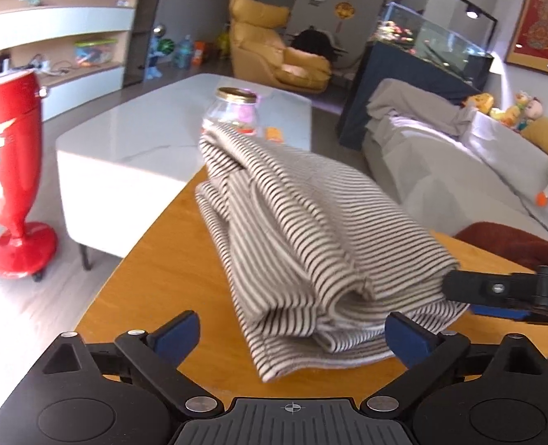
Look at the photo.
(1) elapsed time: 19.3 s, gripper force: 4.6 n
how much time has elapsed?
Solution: 19.3 s
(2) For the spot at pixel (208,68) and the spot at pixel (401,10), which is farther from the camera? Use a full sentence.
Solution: Between the spot at pixel (208,68) and the spot at pixel (401,10), the one lying at greater depth is the spot at pixel (208,68).
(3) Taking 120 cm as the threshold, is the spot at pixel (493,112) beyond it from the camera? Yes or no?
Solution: yes
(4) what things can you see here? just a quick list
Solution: striped cloth, wooden table, white table, jar, yellow chair, couch, red stand, black gripper
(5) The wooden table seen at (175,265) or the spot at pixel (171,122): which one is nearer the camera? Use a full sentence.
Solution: From the camera's viewpoint, the closer of the wooden table seen at (175,265) and the spot at pixel (171,122) is the wooden table seen at (175,265).
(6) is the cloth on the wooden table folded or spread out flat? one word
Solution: folded
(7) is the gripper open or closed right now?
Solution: it's open
